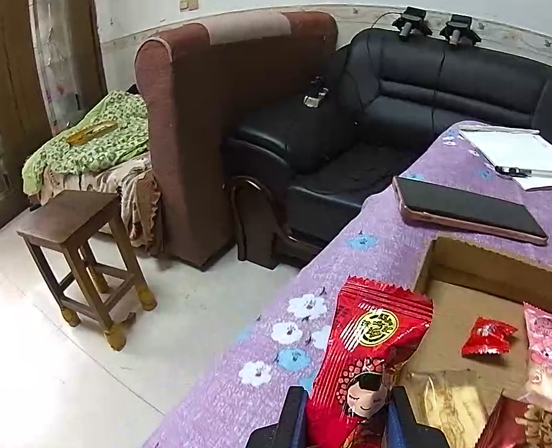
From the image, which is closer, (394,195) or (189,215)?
(394,195)

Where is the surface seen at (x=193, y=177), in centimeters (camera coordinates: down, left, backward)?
(-16.8, 29.0, -125.8)

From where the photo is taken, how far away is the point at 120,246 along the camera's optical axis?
1188 millimetres

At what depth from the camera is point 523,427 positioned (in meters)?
0.13

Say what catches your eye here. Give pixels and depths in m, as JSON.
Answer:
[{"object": "small red candy", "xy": [487, 337], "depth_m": 0.191}, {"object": "red candy packet", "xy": [371, 367], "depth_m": 0.093}, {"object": "purple flowered tablecloth", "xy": [230, 414], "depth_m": 0.181}, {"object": "pink wrapper", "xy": [548, 360], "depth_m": 0.166}, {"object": "cardboard box", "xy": [475, 253], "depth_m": 0.237}, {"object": "dark red foil packet", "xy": [533, 438], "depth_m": 0.123}]

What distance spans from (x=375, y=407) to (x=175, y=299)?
1377 millimetres

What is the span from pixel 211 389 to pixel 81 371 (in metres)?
1.23

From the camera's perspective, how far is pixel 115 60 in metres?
2.68

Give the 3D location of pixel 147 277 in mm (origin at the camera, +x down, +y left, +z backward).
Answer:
(207, 556, -1503)

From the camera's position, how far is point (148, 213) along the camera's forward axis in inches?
54.38

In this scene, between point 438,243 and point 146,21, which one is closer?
point 438,243

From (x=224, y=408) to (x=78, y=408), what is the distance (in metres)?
1.16

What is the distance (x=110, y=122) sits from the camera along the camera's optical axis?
2.09 metres

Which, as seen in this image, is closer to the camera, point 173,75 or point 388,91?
point 173,75

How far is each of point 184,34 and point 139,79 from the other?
0.21 m

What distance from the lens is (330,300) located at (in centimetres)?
24.3

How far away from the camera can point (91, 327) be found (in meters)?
1.30

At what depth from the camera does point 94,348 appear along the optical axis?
1213 mm
